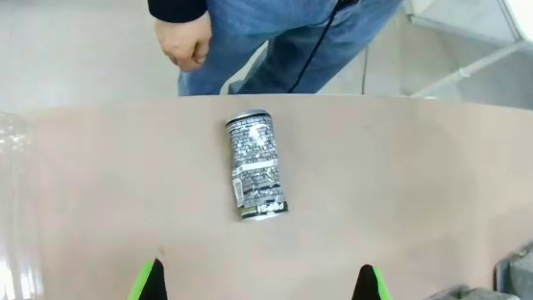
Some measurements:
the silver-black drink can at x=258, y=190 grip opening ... 1.9in
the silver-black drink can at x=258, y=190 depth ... 13.9in
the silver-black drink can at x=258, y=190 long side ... 4.3in
